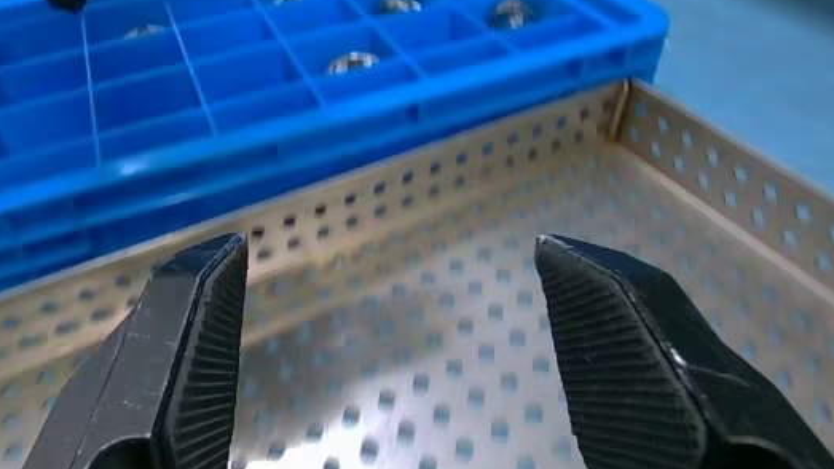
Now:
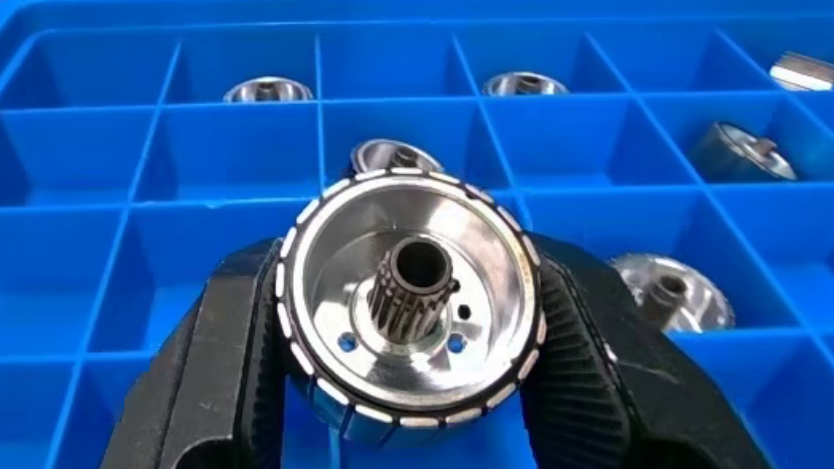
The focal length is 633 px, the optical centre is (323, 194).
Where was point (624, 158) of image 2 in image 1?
[336, 17]
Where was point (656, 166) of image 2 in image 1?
[353, 18]
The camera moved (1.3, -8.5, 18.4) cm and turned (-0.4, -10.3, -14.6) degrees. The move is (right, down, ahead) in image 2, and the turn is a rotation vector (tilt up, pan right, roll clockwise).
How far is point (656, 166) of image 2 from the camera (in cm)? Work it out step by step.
Same point in image 1: (353, 18)
Lens distortion: small
With the camera's turn undone = (353, 18) rotated by (0.4, 10.3, 14.6) degrees = (514, 36)
Parallax in x = 514 − 656 = -142 px
Pixels from centre = 514 − 323 = 191 px
Depth = (focal length × move right − pixels from centre × move ahead) ÷ parallax = (633 × 1.3 − 191 × 18.4) ÷ (-142) = (822.9 − 3514.4) ÷ (-142) = -2691.5 ÷ (-142) = 19.0 cm
